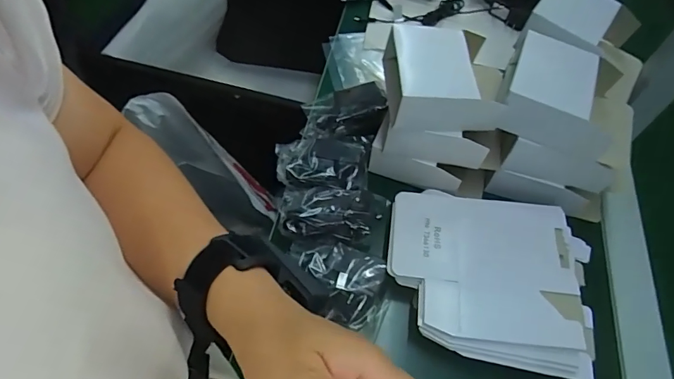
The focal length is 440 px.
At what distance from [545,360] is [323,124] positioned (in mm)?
365

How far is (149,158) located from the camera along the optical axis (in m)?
0.32

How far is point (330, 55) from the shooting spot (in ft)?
2.25

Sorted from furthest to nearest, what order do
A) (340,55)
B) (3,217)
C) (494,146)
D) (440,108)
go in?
(340,55)
(494,146)
(440,108)
(3,217)

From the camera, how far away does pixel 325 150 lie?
548 mm

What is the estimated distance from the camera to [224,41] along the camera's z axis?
118.6 centimetres

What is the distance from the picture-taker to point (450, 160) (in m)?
0.50

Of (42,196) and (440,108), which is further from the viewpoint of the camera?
(440,108)

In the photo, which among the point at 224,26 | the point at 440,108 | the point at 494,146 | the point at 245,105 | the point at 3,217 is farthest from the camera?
the point at 224,26

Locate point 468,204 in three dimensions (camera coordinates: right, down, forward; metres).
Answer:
(0.155, 0.017, 0.508)

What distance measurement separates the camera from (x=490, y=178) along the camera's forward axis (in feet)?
1.74

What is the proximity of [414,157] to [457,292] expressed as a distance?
159 millimetres

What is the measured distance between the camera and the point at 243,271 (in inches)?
10.09

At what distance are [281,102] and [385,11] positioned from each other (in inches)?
9.36

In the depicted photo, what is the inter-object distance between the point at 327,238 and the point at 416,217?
0.10 meters

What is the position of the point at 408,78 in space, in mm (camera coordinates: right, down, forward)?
(72, -111, 430)

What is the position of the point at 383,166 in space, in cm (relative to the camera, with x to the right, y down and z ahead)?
(5.9, -2.9, 55.2)

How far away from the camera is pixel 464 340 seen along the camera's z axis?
425mm

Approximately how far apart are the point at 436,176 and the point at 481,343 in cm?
19.8

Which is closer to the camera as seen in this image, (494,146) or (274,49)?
(494,146)

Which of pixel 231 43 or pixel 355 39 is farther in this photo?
pixel 231 43

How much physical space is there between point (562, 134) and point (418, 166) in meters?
0.16

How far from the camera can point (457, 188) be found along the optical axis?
0.53 metres
